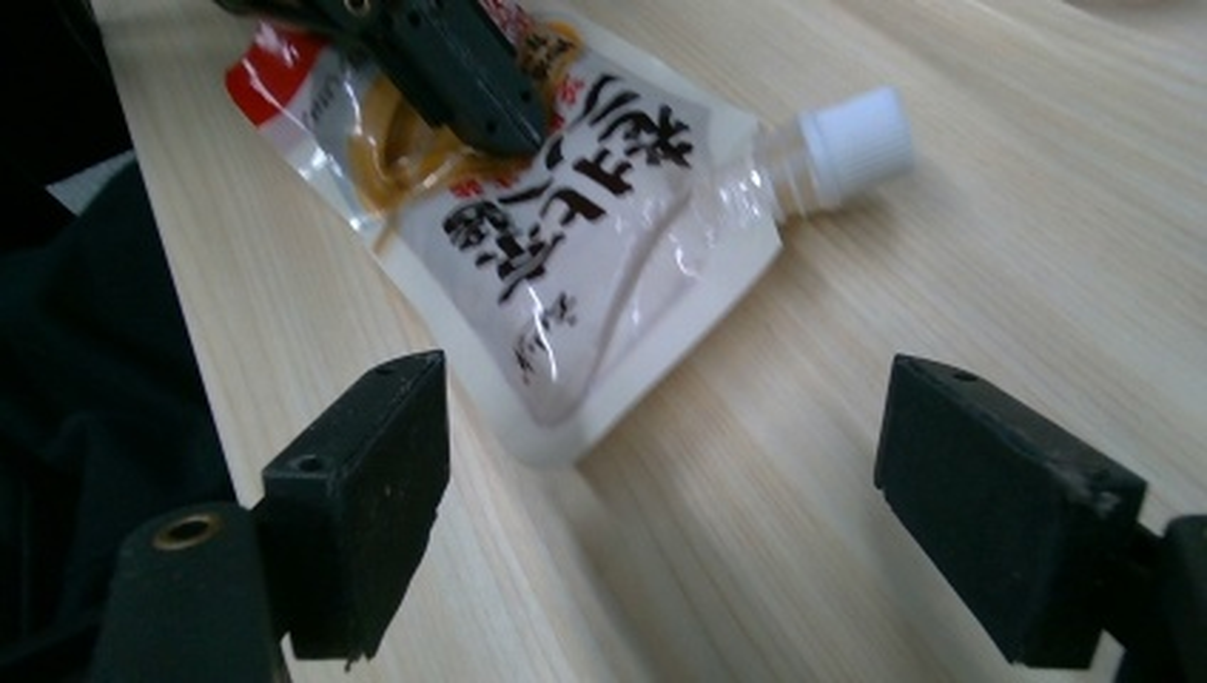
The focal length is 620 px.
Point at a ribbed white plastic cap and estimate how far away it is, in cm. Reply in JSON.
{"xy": [858, 132], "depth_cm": 12.1}
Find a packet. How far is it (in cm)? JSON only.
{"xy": [565, 260], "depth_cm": 12.6}
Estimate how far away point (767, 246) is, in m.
0.127
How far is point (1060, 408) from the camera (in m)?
0.107
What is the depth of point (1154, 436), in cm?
10.2
